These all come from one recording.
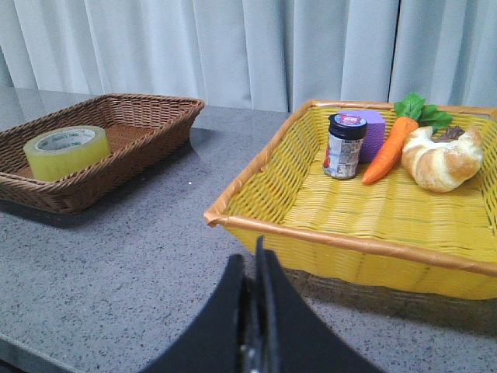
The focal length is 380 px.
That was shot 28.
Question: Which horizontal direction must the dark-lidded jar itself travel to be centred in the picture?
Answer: left

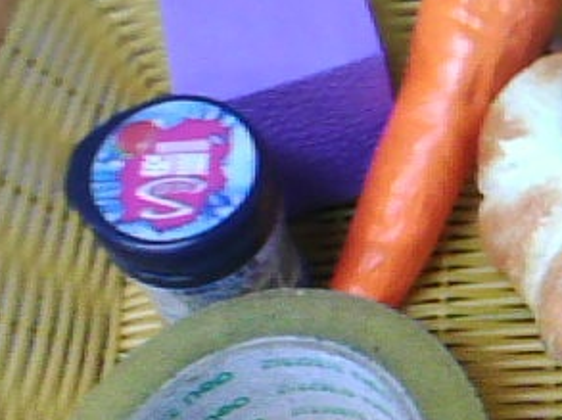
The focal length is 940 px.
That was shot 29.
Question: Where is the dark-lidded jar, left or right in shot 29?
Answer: left

